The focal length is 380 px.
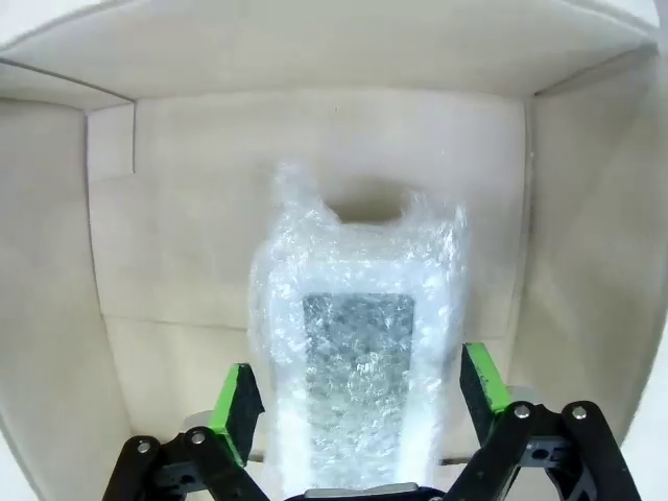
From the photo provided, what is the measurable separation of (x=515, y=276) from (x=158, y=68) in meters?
0.19

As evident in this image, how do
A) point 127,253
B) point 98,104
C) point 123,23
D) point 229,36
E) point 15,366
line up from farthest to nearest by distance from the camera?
point 127,253 > point 98,104 > point 15,366 > point 229,36 > point 123,23

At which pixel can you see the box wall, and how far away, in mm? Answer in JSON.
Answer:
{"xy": [312, 157], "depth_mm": 174}

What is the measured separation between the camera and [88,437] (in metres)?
0.17

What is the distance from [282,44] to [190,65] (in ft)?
0.14

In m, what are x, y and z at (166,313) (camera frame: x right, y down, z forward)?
(-0.095, 0.033, 0.199)

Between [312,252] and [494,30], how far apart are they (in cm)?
9.4

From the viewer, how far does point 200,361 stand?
0.20 metres

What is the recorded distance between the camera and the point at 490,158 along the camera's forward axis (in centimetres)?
16.7

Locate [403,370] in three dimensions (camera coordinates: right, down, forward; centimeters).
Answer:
(2.7, 4.4, 14.1)

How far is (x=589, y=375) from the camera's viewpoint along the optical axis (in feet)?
0.38

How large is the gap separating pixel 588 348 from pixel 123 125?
244 millimetres

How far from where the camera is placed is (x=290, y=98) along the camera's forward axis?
0.17m

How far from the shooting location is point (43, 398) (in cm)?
14.3

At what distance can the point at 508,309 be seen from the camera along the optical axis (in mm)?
183

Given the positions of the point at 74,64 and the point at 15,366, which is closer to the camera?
the point at 74,64

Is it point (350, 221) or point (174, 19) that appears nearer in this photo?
point (174, 19)

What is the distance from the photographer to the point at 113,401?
0.677ft
